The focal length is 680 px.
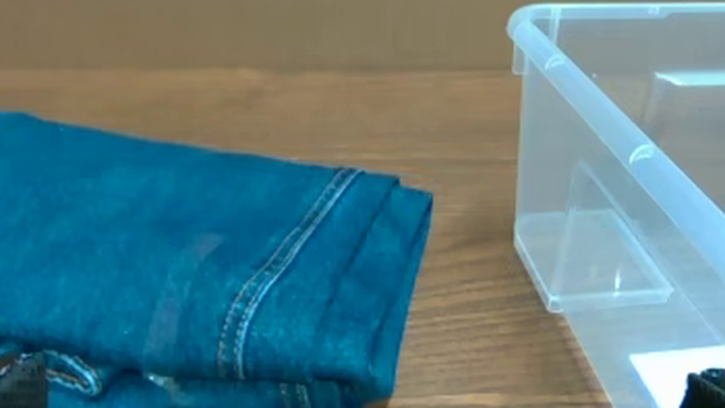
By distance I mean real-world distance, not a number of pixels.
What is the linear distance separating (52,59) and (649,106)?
507mm

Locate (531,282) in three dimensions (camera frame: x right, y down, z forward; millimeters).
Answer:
(93, 43, 374)

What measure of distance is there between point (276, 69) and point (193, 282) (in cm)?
36.6

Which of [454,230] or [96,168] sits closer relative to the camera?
[96,168]

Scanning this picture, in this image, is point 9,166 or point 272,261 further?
point 9,166

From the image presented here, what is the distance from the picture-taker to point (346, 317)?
270 mm

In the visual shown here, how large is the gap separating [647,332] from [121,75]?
498 millimetres

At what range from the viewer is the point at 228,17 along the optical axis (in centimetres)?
59.1

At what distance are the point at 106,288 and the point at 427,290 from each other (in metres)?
0.164

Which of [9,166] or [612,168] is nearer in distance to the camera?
[612,168]

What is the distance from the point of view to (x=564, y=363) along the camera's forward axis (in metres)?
0.327

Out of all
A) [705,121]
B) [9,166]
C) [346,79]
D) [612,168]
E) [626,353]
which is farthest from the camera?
[346,79]

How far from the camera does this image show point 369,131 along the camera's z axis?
516mm

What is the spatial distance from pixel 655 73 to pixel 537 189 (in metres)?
0.103

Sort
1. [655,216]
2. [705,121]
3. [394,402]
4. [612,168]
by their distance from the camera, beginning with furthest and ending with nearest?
[705,121] > [394,402] > [612,168] > [655,216]

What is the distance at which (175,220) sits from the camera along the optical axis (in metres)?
0.323

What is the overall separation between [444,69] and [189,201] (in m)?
0.346

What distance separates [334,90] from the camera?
0.575m

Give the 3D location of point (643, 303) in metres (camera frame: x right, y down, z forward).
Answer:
(0.104, 0.036, 0.249)

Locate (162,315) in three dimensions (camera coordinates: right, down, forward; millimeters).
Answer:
(-79, 44, 270)

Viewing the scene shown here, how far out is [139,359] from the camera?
0.265 m

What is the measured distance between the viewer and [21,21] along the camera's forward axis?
0.587m

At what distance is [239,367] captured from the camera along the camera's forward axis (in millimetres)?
257
